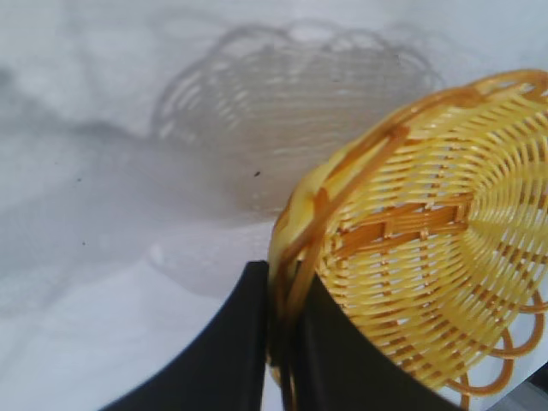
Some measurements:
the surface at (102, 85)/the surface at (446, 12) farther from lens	surface at (446, 12)
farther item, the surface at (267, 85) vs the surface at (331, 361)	surface at (267, 85)
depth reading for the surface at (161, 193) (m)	0.183
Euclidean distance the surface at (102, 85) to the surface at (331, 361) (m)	0.124
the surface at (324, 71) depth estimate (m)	0.206
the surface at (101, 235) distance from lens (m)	0.178
